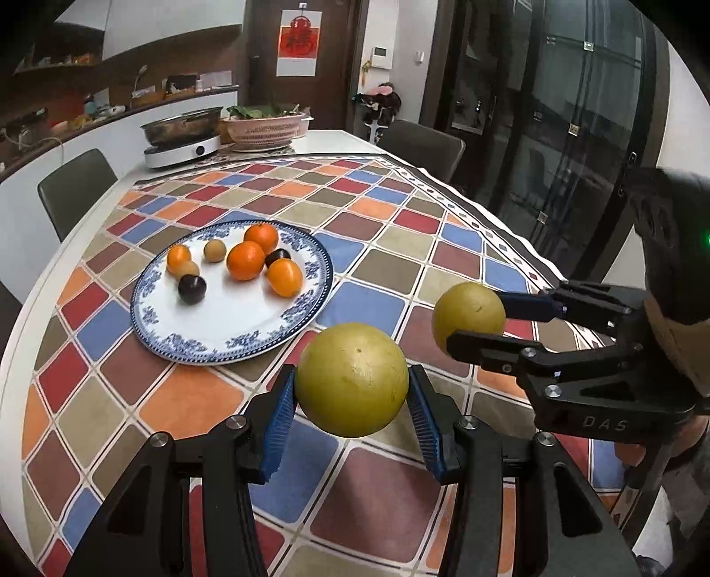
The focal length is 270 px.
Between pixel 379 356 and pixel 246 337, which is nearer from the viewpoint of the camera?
pixel 379 356

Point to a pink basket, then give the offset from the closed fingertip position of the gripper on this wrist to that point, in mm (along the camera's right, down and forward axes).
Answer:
(266, 128), offset (-226, -495, 464)

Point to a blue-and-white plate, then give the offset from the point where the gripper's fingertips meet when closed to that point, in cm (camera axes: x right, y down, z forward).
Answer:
(231, 348), offset (-9.3, 0.1, 6.4)

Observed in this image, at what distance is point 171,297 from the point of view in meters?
0.234

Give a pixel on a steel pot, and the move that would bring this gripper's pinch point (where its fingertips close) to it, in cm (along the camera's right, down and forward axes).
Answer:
(182, 133), offset (-45.7, -48.6, 39.4)

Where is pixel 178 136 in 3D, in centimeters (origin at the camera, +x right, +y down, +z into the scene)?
(-46.9, -44.8, 52.5)

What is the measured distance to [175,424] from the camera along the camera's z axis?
152 millimetres

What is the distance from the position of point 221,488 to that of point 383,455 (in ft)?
0.448

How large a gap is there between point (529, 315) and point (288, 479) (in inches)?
7.36

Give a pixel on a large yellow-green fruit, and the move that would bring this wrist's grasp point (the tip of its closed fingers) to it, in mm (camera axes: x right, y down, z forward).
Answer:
(353,379), offset (1, -8, -38)

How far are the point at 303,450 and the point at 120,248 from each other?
0.388 metres

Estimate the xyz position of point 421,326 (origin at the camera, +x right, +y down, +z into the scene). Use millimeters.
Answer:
(65, 23, 247)

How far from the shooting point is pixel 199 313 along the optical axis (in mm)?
226

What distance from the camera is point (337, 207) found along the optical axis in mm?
413

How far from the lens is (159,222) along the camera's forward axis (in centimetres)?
35.1

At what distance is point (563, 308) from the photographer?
0.443 ft

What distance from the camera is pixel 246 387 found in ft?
0.607

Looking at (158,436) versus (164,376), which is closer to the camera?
(158,436)

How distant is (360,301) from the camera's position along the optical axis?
264 millimetres

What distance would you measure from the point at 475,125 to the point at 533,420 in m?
2.934

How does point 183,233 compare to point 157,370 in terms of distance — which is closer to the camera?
point 157,370
